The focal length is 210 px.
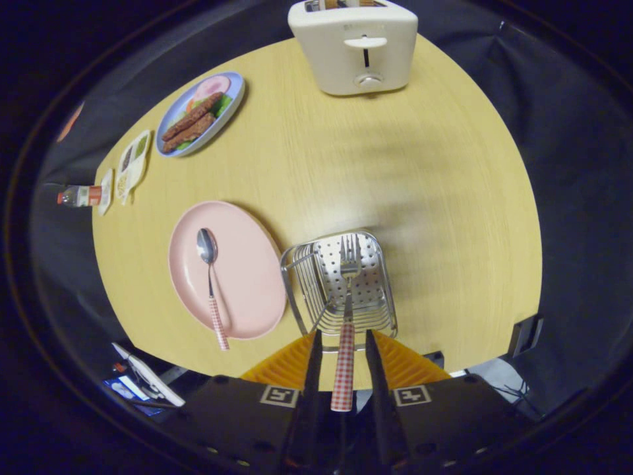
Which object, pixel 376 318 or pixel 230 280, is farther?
pixel 230 280

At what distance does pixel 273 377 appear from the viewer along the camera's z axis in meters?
0.08

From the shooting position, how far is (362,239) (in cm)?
22.3

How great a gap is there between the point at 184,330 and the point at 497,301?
1.692 feet

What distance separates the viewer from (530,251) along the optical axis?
0.17m

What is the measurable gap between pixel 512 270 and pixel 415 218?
0.528 ft

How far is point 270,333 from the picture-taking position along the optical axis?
26.1 cm

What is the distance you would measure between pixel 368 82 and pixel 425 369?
0.985 ft

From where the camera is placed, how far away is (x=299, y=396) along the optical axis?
0.06m

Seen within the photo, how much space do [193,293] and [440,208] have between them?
367 mm

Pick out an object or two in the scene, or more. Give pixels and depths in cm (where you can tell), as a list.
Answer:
- cream toaster (355, 46)
- pink plate (252, 264): 25.9 cm
- tabletop (437, 198): 20.8 cm
- blue plate (236, 99): 23.3 cm
- fork (345, 330)
- wire cutlery holder (339, 284)

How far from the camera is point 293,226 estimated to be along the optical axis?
248 millimetres

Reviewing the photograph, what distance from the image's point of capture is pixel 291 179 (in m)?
0.25

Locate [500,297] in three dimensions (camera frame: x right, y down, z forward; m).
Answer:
(0.230, 0.089, 0.184)

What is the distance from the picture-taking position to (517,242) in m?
0.18

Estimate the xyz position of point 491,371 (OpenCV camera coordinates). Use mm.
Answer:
(797, 754, 532)

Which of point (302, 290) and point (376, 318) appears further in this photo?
point (302, 290)
